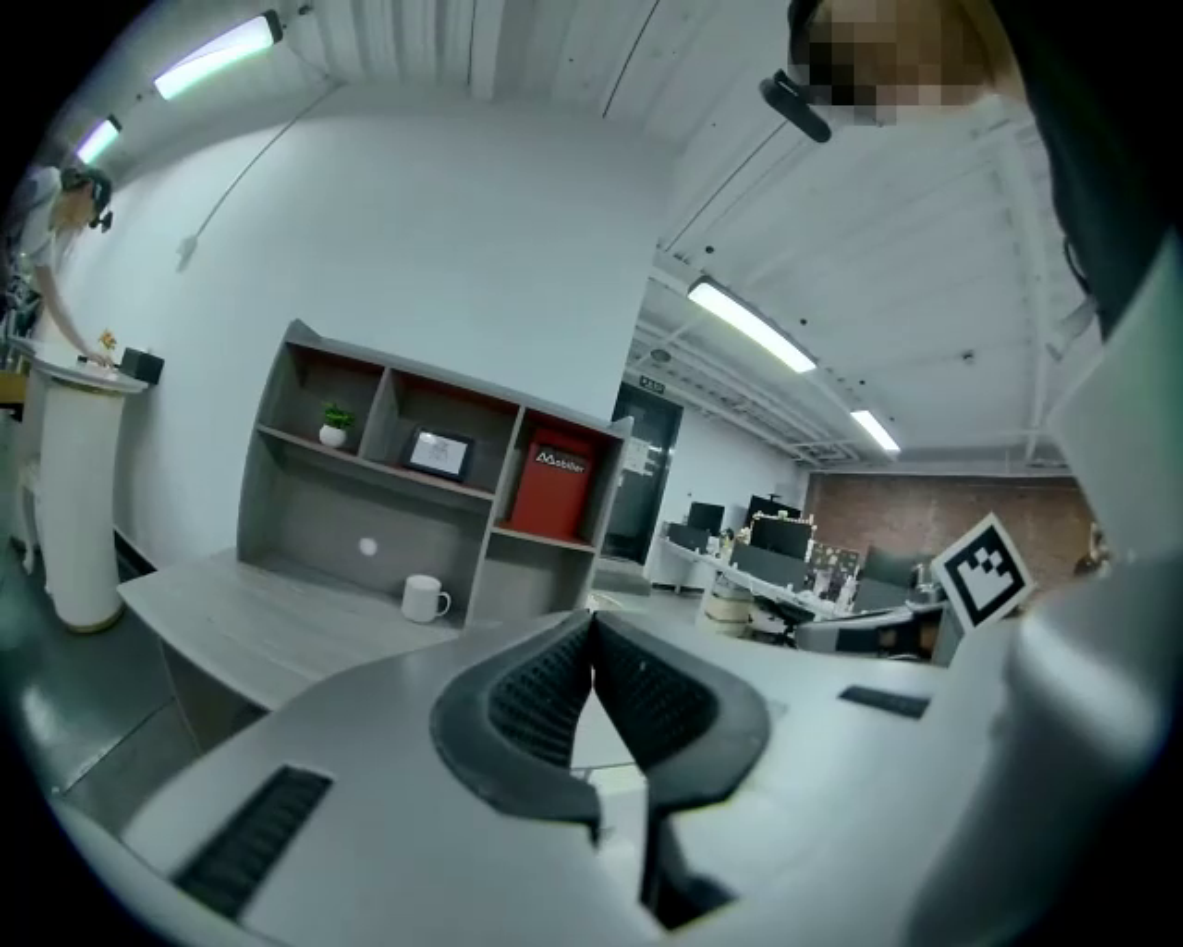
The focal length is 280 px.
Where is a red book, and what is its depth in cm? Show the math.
Pixel: (555, 483)
Edge pixels: (521, 475), (589, 491)
Apparent size = sqrt((589 - 521)^2 + (491 - 475)^2) = 70 px
Real size ≈ 18.3 cm
Depth = focal length * real size / apparent size = 280 * 18.3 / 70 = 73.2 cm
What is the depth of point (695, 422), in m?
3.987
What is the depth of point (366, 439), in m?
0.500
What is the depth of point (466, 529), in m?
0.692
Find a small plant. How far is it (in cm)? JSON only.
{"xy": [339, 420], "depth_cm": 51.1}
